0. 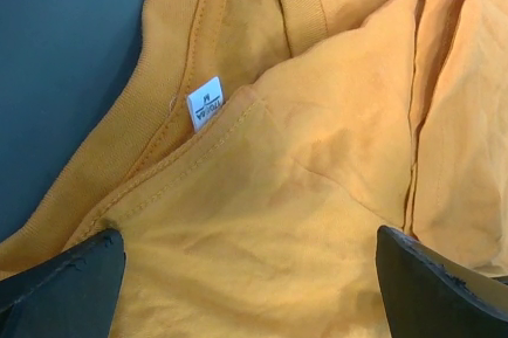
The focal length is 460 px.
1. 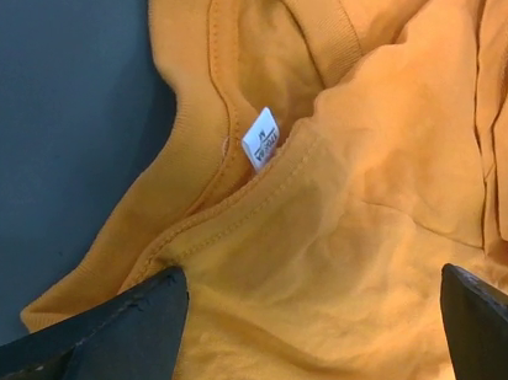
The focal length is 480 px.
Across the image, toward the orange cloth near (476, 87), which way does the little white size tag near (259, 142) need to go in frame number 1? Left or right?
right

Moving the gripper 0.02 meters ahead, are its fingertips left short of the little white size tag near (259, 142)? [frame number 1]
yes

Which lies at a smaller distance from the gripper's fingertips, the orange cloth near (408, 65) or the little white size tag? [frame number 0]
the little white size tag

